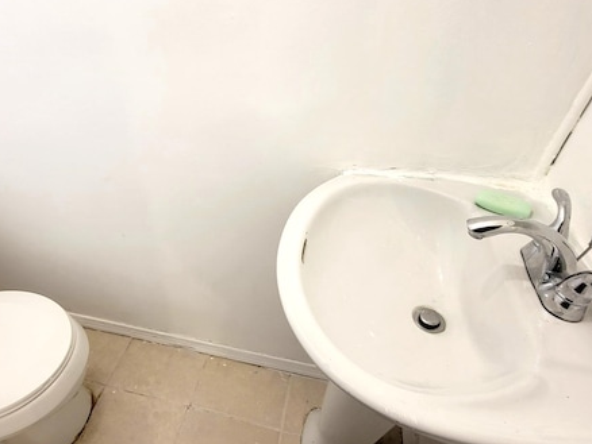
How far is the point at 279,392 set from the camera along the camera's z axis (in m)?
1.28

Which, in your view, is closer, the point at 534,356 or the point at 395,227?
the point at 534,356

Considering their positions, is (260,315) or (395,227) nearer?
(395,227)

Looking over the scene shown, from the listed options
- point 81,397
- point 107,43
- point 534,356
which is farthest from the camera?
point 81,397

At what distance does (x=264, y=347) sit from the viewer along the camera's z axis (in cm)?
129

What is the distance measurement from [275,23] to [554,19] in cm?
44

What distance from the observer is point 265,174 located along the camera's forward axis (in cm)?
87

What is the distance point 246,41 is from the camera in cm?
69

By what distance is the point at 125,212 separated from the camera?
3.28 feet

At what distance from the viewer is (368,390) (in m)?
0.44

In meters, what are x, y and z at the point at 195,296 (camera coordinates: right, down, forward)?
(-0.33, 0.24, 1.18)

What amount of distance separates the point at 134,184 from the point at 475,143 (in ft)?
2.58

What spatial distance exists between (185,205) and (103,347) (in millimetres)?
795

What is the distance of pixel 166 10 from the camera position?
67cm

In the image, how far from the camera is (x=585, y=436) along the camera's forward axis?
439mm

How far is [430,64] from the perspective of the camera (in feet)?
2.23

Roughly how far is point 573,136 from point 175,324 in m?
1.21

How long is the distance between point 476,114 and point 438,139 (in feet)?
0.25

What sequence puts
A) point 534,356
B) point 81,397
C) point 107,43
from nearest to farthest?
point 534,356, point 107,43, point 81,397

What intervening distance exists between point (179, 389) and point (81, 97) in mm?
984

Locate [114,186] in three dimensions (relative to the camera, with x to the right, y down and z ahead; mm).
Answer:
(-491, -95, 948)

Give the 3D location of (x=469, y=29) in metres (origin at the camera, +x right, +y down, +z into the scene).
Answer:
(0.28, -0.32, 0.64)

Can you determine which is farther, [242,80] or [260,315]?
[260,315]
